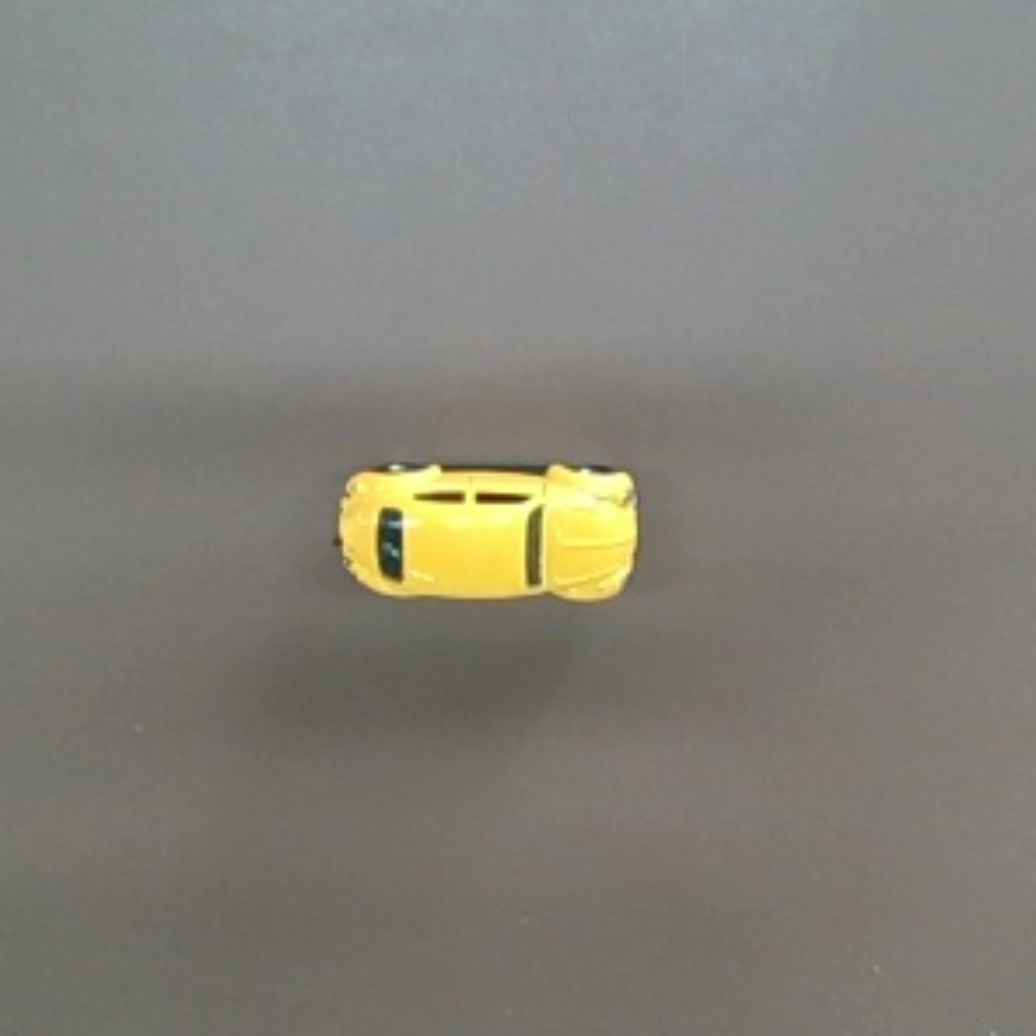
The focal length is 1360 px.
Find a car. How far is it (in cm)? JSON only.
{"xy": [425, 530], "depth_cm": 46.4}
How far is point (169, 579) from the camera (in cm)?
50.4
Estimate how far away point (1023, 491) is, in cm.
49.7
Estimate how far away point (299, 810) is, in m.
0.53
